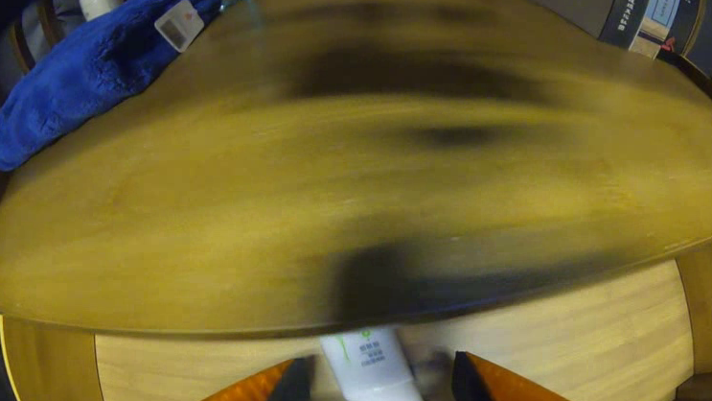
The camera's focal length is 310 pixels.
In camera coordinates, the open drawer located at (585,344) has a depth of 127 millimetres.
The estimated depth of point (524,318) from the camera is 141 millimetres.
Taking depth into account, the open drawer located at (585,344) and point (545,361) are 29 millimetres apart.
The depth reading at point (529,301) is 143 millimetres.
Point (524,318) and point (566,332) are 31 millimetres apart.
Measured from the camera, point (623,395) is 104 millimetres away.
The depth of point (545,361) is 128 millimetres.
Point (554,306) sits 140 millimetres from the camera.
